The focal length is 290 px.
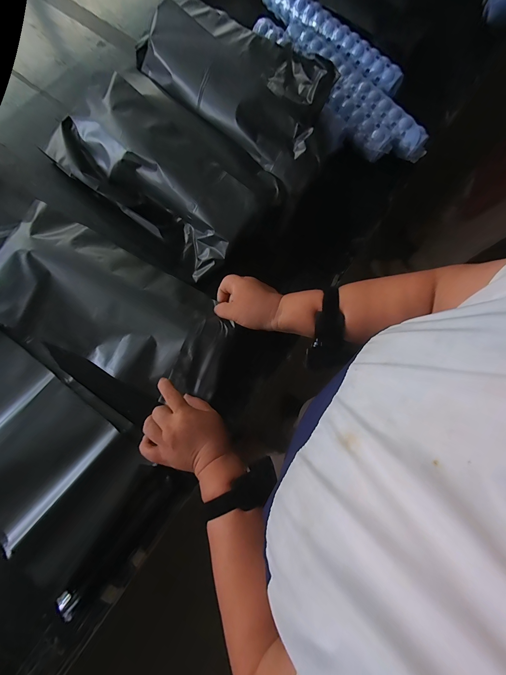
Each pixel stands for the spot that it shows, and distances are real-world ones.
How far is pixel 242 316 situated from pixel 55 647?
1.682 ft

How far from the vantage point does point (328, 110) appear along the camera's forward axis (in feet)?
1.760

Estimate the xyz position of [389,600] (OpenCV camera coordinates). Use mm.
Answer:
(66, 128, 139)

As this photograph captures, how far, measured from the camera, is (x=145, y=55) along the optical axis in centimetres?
52.6

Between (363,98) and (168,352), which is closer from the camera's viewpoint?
(168,352)

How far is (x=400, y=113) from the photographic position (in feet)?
1.780

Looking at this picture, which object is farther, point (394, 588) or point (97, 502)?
point (97, 502)

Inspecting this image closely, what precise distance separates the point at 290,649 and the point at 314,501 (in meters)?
0.081

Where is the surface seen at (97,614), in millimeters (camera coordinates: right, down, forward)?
(-212, 380, 390)

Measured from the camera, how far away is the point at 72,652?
0.381m

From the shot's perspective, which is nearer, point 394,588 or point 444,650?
point 444,650

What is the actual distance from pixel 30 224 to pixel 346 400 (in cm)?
52.4

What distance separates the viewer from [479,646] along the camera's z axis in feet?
0.369

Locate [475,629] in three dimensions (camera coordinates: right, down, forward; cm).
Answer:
(9.0, 11.9, 11.6)

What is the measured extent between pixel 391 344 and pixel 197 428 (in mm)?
266

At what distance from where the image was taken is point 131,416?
44.2cm

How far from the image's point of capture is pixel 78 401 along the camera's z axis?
17.37 inches

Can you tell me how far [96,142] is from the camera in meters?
0.492

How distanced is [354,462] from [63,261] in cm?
47.8

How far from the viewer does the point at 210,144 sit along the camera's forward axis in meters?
0.475

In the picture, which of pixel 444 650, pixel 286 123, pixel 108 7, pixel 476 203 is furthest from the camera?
pixel 476 203

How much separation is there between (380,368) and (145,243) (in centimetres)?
43.9

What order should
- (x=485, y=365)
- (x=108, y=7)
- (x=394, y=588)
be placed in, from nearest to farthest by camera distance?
1. (x=394, y=588)
2. (x=485, y=365)
3. (x=108, y=7)
